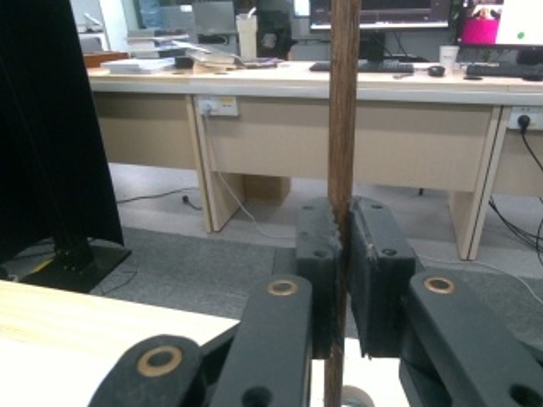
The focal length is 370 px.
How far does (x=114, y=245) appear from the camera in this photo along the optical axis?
1807mm

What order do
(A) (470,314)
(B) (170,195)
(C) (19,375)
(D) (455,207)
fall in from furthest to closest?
(B) (170,195) → (D) (455,207) → (C) (19,375) → (A) (470,314)

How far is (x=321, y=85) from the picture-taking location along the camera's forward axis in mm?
1376

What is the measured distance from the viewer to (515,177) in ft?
4.31

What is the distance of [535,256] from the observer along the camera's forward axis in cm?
151.2

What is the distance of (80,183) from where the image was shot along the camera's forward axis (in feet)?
4.75

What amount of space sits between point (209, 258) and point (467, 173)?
114.3 cm

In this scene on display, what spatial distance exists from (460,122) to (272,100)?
2.370 feet

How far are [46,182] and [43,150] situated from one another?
0.12 m

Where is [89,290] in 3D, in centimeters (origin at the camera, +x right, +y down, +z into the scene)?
(-71.5, 34.6, 151.5)

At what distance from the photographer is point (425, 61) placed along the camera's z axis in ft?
5.91

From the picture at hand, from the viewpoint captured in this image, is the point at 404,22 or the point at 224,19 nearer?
the point at 404,22

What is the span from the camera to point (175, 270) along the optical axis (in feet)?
5.29

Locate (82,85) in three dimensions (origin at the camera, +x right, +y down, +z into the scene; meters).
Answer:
(-0.607, -0.381, 1.245)

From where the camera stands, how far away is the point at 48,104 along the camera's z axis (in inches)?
51.43

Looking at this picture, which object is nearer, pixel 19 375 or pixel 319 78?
pixel 19 375

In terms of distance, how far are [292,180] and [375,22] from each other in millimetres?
1090
